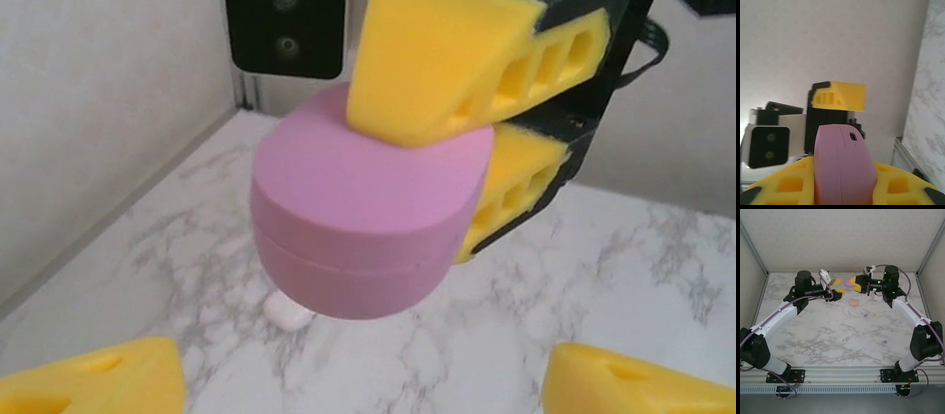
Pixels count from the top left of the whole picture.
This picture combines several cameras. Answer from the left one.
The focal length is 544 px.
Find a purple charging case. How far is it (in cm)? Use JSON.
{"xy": [361, 209], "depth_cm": 8.8}
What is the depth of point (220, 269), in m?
0.55
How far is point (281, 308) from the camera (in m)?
0.49
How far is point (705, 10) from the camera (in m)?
0.20
